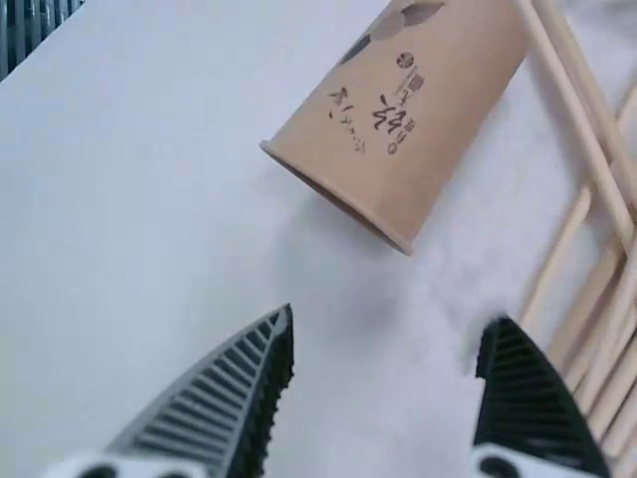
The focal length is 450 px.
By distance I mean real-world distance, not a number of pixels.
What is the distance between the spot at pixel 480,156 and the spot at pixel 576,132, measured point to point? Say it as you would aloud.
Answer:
four centimetres
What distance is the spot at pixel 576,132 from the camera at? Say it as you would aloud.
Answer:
seventeen centimetres
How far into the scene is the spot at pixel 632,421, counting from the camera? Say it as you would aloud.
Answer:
fifteen centimetres
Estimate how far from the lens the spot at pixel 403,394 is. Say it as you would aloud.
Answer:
nineteen centimetres
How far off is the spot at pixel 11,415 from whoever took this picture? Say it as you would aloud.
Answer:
thirty-two centimetres
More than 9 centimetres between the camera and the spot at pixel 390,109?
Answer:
yes
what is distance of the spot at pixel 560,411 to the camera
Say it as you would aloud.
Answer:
nine centimetres
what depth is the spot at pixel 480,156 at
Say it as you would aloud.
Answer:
nineteen centimetres
